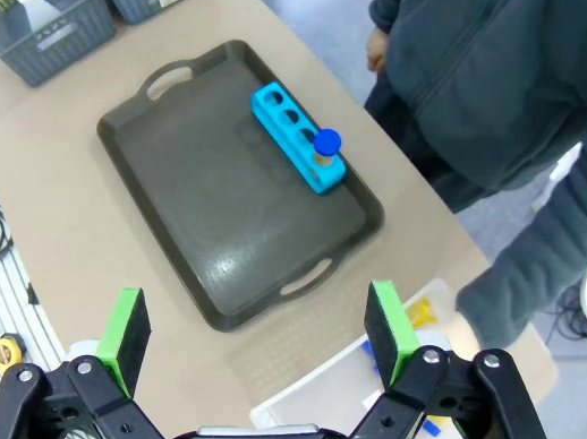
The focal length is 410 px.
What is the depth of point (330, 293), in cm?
54.3
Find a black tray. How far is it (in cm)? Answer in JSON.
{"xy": [218, 227], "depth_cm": 58.2}
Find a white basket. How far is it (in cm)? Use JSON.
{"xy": [317, 390], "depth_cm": 50.0}
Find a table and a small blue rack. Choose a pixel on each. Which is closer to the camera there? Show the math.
Table: pixel (59, 125), depth ≈ 66.8 cm
Small blue rack: pixel (299, 139), depth ≈ 56.8 cm
Depths: 56.8 < 66.8
Closer: small blue rack
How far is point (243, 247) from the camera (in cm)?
57.0
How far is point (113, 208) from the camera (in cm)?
60.7
